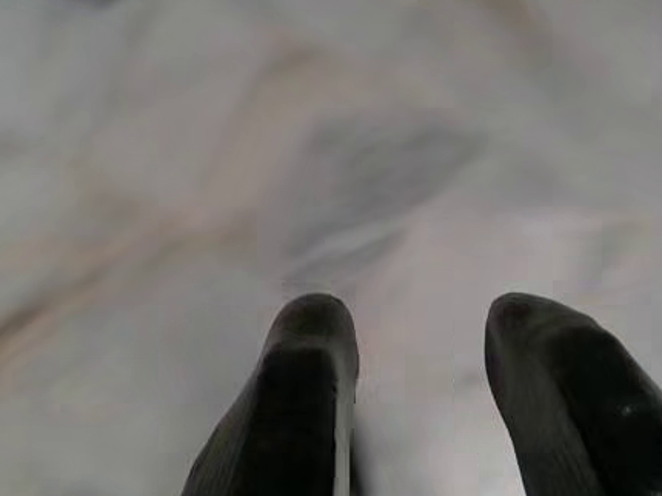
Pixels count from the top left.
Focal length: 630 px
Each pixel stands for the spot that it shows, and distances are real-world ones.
Pixel (x=133, y=39) lies at a distance from pixel (x=354, y=5) of about 30.3 centimetres.
The segment joining pixel (x=651, y=97) and pixel (x=631, y=48) has a length of 6.9 centimetres.
The range from the camera to pixel (x=133, y=39) is 86.2 centimetres.
Pixel (x=120, y=99) and pixel (x=260, y=6) sit about 22.5 centimetres from each other.
